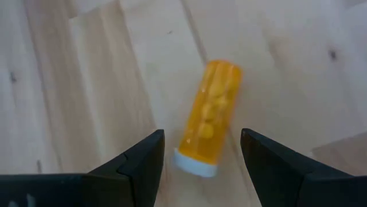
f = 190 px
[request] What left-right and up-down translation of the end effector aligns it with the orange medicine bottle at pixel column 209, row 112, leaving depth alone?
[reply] Right: 4 millimetres, up: 14 millimetres.
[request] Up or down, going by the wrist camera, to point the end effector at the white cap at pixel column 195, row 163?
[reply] Down.
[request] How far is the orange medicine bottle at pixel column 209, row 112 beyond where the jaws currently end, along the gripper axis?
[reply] 5 millimetres.
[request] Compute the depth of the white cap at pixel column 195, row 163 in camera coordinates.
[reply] 105 millimetres.
